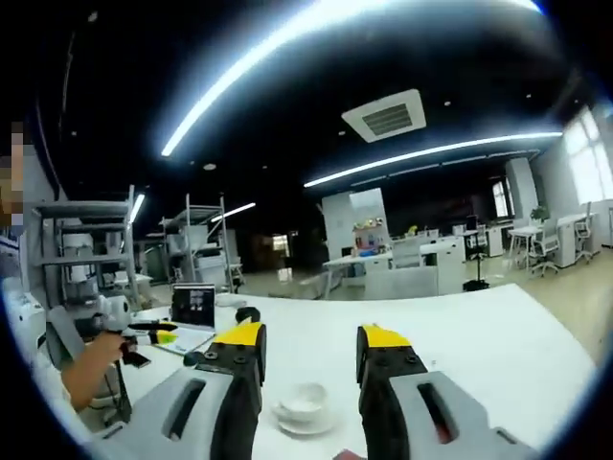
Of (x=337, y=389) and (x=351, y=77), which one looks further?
(x=351, y=77)

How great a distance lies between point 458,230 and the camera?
411.8cm

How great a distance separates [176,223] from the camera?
2.851 m

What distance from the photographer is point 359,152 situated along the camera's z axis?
330.9 cm

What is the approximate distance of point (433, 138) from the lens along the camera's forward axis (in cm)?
270.2

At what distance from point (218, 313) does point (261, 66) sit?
6.608ft

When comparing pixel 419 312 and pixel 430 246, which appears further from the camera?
pixel 430 246

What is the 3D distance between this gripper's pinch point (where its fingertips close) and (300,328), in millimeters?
825

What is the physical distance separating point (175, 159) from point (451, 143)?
472.1cm

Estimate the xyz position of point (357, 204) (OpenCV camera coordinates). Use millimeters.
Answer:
(1032, -580, 4286)

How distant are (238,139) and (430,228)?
468.7 centimetres

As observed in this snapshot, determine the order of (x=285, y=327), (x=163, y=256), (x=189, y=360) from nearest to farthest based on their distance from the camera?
(x=189, y=360) → (x=285, y=327) → (x=163, y=256)

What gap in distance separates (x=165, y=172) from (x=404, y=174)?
212.54 inches

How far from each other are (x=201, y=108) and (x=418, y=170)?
4878mm

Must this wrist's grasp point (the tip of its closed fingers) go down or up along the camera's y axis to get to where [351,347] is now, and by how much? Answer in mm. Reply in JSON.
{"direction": "down", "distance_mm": 347}

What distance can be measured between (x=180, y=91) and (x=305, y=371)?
2.307 m

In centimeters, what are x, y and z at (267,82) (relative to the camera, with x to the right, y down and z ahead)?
(-40.9, -143.2, 153.6)

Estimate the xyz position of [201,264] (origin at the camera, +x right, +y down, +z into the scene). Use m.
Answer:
(-1.445, 0.448, 2.395)

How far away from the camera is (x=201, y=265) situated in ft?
7.835

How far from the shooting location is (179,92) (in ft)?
4.286

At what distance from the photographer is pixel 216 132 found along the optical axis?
2182 millimetres

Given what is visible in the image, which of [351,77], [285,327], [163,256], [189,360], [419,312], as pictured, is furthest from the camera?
[163,256]

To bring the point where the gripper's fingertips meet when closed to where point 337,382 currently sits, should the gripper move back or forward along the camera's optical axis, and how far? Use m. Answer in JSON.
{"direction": "forward", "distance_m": 0.295}

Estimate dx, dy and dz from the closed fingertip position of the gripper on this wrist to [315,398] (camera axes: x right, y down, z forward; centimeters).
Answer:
(0.0, 29.7, 19.2)

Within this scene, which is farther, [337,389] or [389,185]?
[389,185]

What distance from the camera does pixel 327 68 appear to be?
1.423 metres

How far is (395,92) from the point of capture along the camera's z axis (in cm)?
158.3
